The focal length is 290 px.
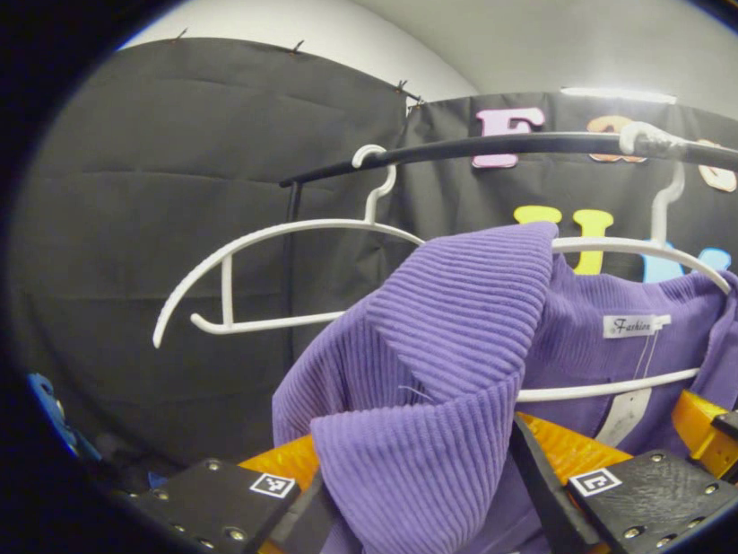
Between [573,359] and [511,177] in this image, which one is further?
[511,177]

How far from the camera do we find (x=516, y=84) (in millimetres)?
2027

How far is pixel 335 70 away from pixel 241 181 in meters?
0.739

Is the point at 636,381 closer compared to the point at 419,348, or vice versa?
the point at 419,348

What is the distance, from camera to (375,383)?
0.386ft

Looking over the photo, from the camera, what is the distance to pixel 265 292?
0.879 metres

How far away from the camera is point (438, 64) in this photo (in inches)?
68.95

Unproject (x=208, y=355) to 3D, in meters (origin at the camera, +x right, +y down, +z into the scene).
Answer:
(-0.533, 0.276, 0.793)

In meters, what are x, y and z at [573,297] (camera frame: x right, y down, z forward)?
(0.128, 0.015, 0.148)

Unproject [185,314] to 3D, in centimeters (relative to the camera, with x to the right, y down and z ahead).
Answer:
(-56.2, 12.3, 72.7)

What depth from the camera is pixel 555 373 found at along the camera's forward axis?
5.64 inches

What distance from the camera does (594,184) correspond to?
697mm

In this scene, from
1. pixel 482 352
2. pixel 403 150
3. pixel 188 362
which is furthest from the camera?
pixel 188 362

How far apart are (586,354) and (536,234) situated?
102mm

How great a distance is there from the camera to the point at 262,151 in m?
0.822

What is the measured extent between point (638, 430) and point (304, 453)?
0.253 meters

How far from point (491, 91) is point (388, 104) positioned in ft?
6.947

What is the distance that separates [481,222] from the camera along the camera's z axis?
962 mm

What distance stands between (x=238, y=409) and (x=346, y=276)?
0.700 meters

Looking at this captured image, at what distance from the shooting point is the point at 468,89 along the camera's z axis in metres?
2.106

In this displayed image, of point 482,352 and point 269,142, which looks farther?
point 269,142

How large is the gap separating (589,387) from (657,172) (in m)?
1.020

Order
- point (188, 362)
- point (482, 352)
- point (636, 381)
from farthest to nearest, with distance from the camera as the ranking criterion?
point (188, 362) → point (636, 381) → point (482, 352)
